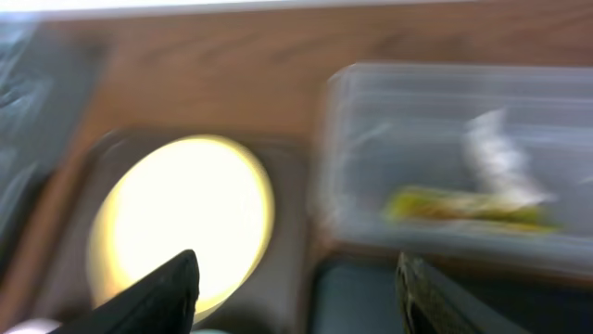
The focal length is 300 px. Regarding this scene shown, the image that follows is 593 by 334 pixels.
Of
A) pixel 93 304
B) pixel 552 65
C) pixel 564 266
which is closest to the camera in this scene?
pixel 564 266

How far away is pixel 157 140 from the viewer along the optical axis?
0.377 meters

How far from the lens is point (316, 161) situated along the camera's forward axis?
33.3 cm

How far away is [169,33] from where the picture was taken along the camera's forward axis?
451 mm

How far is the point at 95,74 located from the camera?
0.443 metres

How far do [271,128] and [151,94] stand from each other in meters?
0.185

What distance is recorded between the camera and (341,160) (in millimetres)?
329

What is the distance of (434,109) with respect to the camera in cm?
32.9

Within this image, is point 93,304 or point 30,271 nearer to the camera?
point 93,304

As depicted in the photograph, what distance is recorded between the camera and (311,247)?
0.302 meters

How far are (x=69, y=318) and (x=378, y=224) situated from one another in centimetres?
33.5

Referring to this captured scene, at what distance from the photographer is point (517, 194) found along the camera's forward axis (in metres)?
0.265

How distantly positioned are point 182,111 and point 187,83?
0.145ft

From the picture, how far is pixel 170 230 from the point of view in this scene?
33.0cm

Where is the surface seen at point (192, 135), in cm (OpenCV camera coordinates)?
(-12.6, -3.7, 37.3)

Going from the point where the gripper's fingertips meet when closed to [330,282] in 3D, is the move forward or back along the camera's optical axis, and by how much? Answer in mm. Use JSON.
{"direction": "forward", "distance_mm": 193}

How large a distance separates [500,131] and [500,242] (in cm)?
10.5

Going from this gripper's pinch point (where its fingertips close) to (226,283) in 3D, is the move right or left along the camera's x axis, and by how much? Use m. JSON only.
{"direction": "left", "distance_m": 0.067}

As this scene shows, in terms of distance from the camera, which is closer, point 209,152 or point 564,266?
point 564,266

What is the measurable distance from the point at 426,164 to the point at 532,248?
114 mm

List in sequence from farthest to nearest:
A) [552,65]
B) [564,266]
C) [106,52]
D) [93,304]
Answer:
1. [106,52]
2. [552,65]
3. [93,304]
4. [564,266]

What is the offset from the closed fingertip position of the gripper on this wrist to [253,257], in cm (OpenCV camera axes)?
(-4.0, 5.7, 20.8)

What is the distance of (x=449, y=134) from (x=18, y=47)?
64.8 cm

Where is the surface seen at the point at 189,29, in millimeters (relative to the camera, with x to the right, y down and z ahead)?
(-156, -204, 447)

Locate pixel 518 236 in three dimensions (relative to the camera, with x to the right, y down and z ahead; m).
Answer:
(0.199, 0.062, 0.263)

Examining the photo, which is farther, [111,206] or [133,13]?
[133,13]

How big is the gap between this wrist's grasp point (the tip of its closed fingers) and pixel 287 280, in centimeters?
21.4
